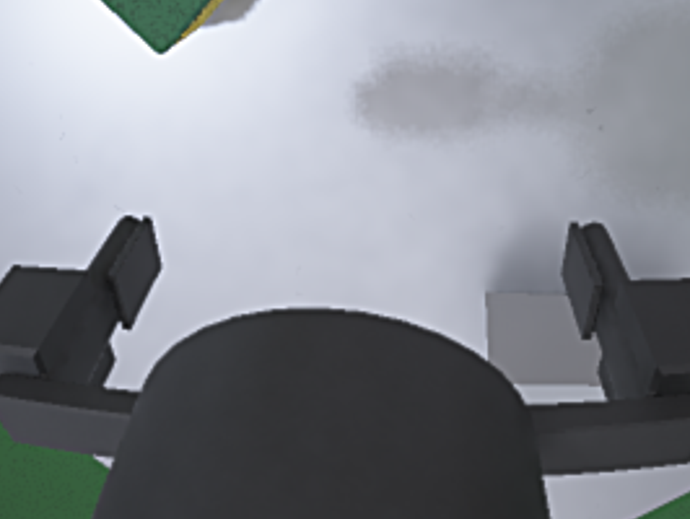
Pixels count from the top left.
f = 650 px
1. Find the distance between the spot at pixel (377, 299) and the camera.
about 0.241 m
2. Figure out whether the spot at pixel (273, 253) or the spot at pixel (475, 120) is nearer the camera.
the spot at pixel (475, 120)
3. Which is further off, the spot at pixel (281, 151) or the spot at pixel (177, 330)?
the spot at pixel (177, 330)
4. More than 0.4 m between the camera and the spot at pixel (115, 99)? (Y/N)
N
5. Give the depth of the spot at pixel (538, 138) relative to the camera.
about 0.195 m
